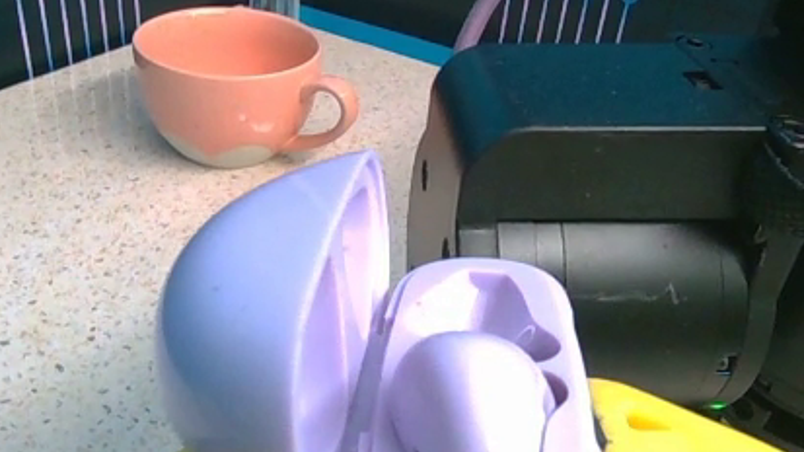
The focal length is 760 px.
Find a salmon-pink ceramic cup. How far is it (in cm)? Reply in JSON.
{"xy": [228, 49], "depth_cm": 53.3}
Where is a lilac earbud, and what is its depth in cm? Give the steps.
Position in the image: (472, 404)
Edge pixels: (388, 402), (542, 442)
Apparent span = √((542 − 388)² + (442 − 402)²) = 159 px
Actual span ≈ 1.3 cm
Distance = focal length × actual span / apparent span = 760 × 1.3 / 159 = 6.2 cm
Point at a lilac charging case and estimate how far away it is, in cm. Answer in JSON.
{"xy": [285, 336], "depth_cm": 5.3}
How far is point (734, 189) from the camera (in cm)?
12.8
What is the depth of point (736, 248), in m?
0.13
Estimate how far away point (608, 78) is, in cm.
13.5
